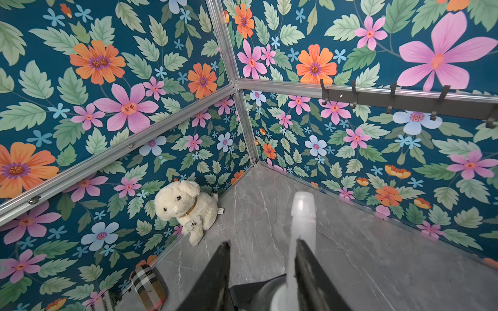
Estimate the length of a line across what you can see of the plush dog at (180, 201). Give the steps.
Real size ≈ 22.6 cm
Opposite edges: (162, 187), (211, 225)
Size in the image = √((211 − 162)² + (225 − 187)²) = 62 px
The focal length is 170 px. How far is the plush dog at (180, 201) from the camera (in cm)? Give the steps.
Depth = focal length × real size ÷ size in the image = 170 × 22.6 ÷ 62 = 62.0 cm
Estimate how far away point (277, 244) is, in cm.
59.4
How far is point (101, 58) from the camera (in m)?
0.427
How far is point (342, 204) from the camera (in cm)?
65.8
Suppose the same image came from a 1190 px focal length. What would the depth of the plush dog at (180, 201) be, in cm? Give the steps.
Depth = focal length × real size ÷ size in the image = 1190 × 22.6 ÷ 62 = 433.8 cm
